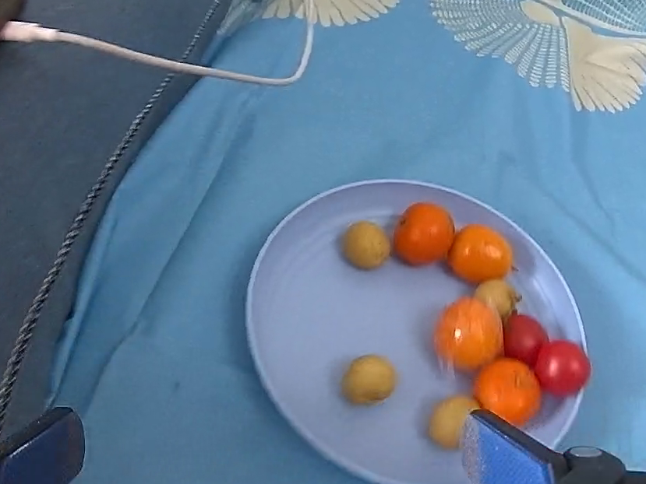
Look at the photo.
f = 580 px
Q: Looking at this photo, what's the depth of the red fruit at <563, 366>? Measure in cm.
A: Roughly 27.1 centimetres.
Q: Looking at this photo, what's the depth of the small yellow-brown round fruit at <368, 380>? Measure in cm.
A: Roughly 27.9 centimetres.
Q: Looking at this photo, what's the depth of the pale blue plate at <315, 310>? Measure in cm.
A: Roughly 31.2 centimetres.
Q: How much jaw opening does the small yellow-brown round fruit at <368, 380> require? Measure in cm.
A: About 2.7 centimetres, judging by the image.
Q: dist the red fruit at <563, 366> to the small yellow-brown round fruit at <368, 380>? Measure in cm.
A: About 10.3 centimetres.
